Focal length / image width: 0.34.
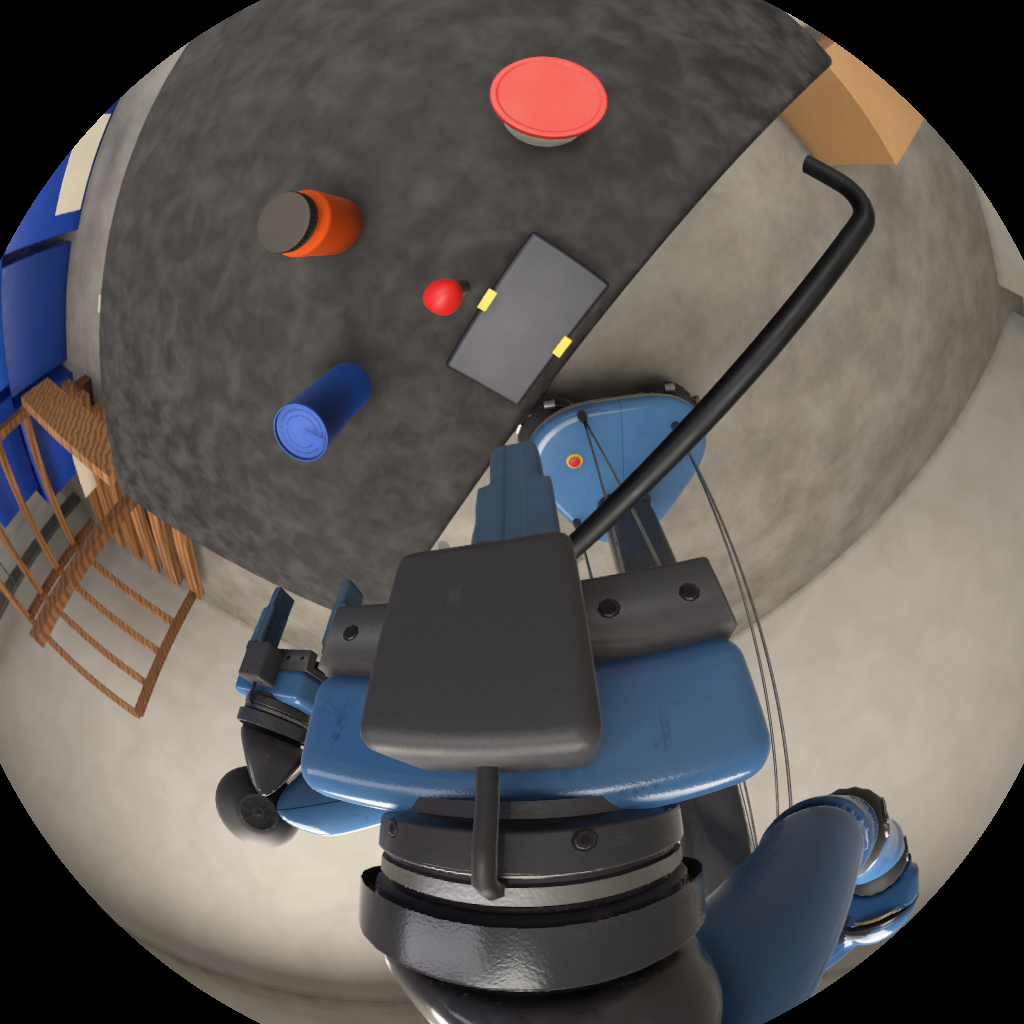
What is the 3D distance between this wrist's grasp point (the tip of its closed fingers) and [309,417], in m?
0.243

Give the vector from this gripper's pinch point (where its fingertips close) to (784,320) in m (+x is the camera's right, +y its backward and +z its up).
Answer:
(0.210, -0.022, 0.130)

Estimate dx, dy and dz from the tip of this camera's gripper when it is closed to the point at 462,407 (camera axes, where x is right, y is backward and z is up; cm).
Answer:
(-6.5, -25.6, 11.1)

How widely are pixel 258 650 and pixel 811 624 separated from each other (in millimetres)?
2984

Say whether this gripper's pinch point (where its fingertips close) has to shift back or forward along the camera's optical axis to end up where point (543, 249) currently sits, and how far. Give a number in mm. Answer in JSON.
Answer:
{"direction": "forward", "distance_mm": 114}

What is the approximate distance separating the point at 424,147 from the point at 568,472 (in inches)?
34.28

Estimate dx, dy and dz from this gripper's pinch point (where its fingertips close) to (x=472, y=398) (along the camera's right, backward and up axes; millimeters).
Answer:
(-52, -249, 120)

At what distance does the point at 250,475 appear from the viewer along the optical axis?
1.538ft

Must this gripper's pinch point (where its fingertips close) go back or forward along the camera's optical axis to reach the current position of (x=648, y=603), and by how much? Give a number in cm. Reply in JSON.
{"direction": "back", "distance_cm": 9.2}

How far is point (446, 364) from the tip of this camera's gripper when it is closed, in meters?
0.257

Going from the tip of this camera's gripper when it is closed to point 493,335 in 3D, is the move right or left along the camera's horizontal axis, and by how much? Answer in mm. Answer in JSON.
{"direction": "left", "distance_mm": 23}

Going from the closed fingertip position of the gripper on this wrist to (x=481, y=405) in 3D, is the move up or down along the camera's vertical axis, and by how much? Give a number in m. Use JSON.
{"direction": "up", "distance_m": 0.113}

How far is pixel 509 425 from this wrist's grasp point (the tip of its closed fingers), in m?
0.290

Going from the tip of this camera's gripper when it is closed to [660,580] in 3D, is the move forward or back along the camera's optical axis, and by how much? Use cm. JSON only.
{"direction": "back", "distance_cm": 8.8}

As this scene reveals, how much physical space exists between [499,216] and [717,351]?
1051mm

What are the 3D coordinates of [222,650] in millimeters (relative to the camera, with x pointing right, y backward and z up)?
(-2387, -1960, -1142)

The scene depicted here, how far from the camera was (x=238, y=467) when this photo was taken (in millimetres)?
457

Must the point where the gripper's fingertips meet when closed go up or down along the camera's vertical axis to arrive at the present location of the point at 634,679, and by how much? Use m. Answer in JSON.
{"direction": "down", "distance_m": 0.049}

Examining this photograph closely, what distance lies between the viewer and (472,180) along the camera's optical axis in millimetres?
235

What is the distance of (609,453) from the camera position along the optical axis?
3.114 ft
